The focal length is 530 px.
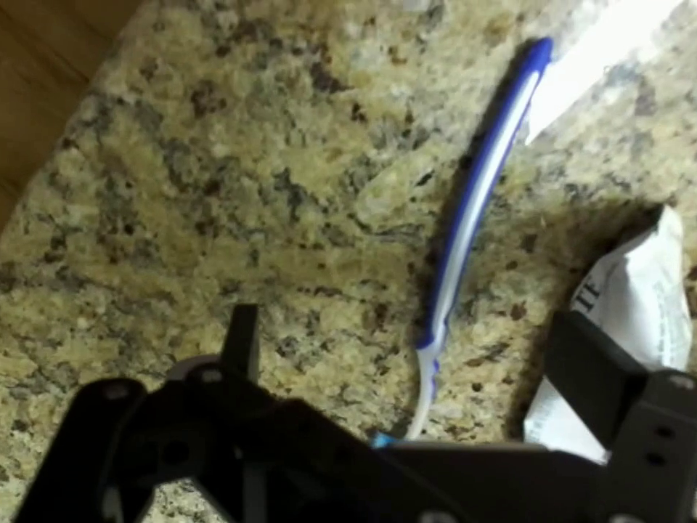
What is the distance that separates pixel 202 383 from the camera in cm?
11.0

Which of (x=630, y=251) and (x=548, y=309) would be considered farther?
(x=548, y=309)

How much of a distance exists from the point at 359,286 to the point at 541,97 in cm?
9.1

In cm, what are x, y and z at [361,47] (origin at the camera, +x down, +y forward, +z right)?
(-6.9, 17.4, 0.4)

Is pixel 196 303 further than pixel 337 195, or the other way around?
pixel 196 303

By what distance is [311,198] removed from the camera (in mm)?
196

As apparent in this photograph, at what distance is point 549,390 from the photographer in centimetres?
20.9

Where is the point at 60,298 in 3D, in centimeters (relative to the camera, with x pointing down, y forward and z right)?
(1.6, 21.9, -12.2)

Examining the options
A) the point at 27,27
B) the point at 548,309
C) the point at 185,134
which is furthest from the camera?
the point at 27,27

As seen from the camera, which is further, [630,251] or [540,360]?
[540,360]

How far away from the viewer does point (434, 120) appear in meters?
0.183

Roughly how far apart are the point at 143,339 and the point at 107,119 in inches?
3.69

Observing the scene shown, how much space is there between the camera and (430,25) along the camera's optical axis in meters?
0.170

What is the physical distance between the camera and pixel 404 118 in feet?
0.599

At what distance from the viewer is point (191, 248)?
0.206 meters

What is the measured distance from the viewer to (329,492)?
78 millimetres

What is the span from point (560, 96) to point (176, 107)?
12.8 cm

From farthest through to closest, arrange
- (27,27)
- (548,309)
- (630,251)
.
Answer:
(27,27)
(548,309)
(630,251)

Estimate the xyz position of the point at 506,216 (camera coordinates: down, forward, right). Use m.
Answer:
(-0.016, 0.196, 0.056)

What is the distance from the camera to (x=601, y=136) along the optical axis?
0.600 ft

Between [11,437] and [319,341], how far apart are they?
167 mm

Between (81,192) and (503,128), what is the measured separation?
154 millimetres

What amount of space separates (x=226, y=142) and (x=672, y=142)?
149mm
